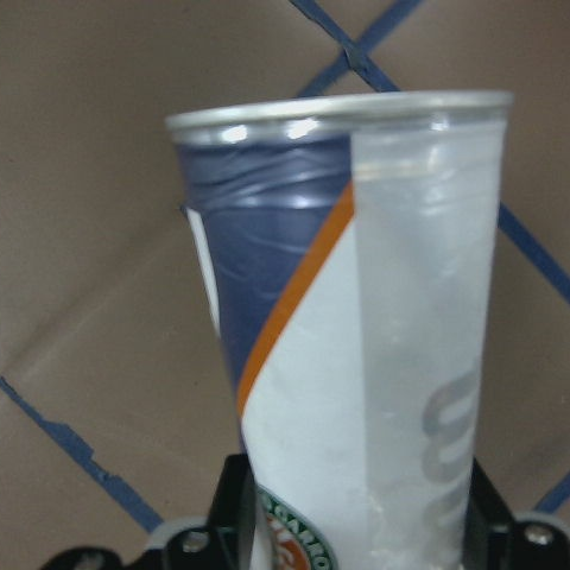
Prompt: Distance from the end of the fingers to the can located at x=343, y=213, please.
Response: 81 mm

